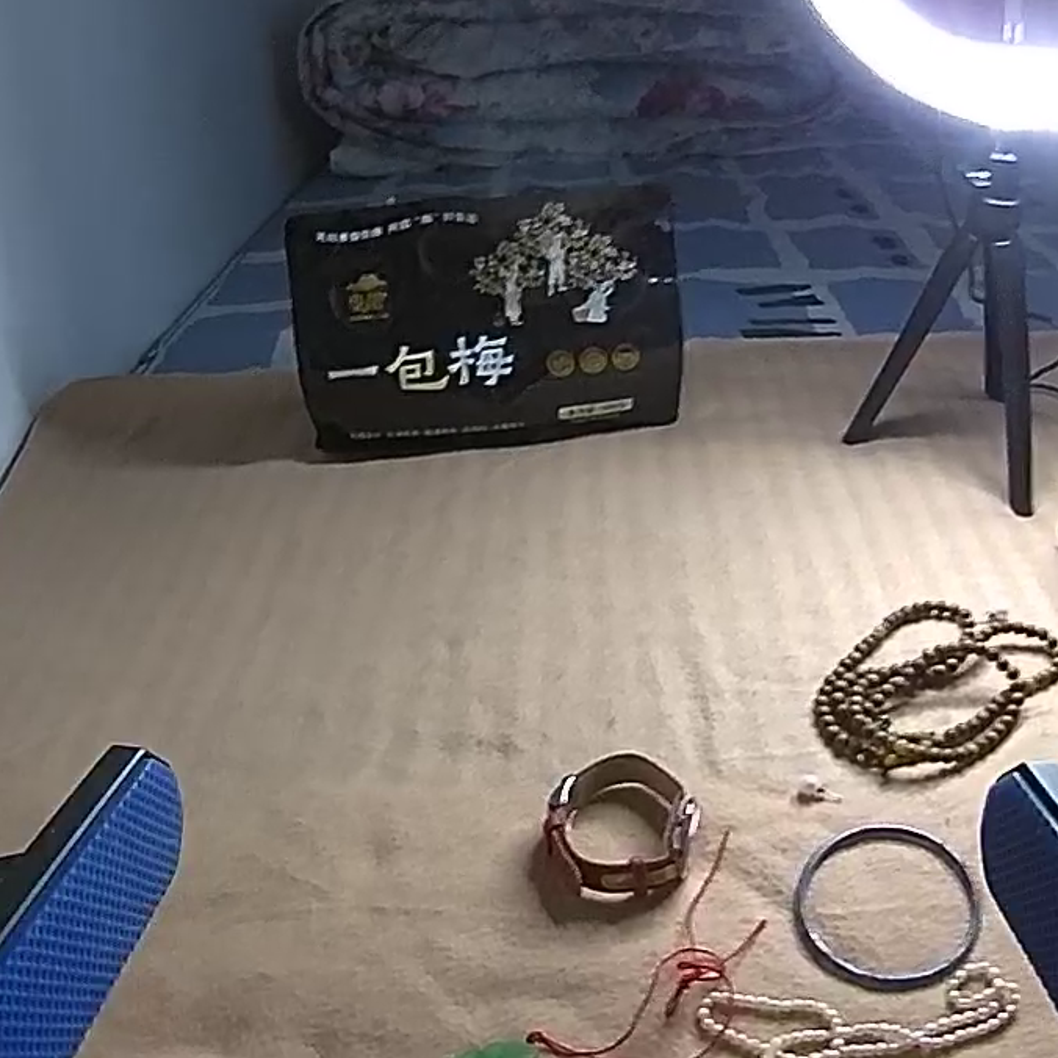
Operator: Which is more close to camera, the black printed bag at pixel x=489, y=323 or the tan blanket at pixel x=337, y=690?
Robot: the tan blanket
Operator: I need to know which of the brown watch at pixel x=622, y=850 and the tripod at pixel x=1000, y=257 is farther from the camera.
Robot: the tripod
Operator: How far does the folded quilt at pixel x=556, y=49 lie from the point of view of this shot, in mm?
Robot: around 1113 millimetres
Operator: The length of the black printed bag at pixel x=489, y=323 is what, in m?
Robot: around 0.231 metres
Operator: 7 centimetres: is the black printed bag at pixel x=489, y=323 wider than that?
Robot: yes
